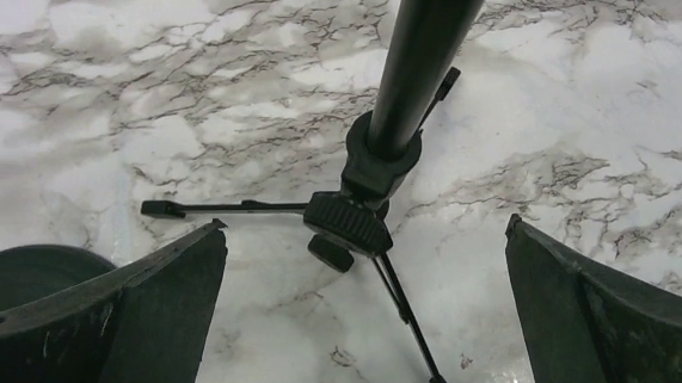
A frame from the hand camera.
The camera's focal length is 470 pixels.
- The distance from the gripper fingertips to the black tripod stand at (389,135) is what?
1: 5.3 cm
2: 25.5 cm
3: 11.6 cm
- 1
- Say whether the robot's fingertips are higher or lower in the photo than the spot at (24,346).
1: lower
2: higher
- 2
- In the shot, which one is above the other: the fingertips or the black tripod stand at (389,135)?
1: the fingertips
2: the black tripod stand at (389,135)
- 2
